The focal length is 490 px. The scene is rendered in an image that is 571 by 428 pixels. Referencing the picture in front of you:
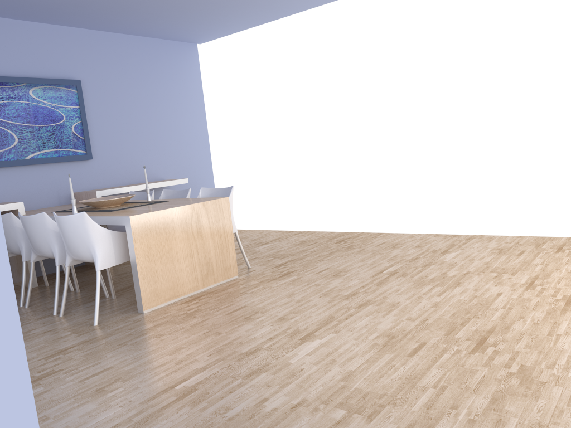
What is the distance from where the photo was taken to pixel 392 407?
6.51ft

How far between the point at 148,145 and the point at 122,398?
15.0 feet

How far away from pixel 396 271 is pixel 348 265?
0.50m

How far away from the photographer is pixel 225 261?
13.9 ft

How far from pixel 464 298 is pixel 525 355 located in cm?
88

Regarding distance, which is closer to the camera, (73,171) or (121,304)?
(121,304)

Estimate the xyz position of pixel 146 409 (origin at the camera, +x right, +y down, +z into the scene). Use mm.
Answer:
(-613, 863, 2178)

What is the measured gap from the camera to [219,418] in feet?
6.71

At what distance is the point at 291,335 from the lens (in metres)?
2.87

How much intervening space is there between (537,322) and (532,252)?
165 centimetres

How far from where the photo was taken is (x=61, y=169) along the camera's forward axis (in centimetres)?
550

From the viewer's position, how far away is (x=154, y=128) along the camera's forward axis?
256 inches

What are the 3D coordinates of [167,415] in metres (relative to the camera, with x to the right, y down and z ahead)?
(-0.50, 0.86, 2.11)

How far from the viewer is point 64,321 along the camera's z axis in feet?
11.8

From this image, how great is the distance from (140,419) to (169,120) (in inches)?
202

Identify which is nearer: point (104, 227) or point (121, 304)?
point (121, 304)

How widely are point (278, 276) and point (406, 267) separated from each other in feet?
3.53

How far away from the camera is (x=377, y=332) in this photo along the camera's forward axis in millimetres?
2779

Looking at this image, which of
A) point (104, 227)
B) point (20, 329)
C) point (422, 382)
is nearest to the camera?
point (20, 329)

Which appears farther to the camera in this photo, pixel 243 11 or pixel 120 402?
pixel 243 11

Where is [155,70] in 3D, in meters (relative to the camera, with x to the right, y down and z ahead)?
(-1.71, -1.89, 6.50)

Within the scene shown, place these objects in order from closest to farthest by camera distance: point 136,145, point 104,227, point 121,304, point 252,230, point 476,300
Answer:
1. point 476,300
2. point 121,304
3. point 104,227
4. point 136,145
5. point 252,230

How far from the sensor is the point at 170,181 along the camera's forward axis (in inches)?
241
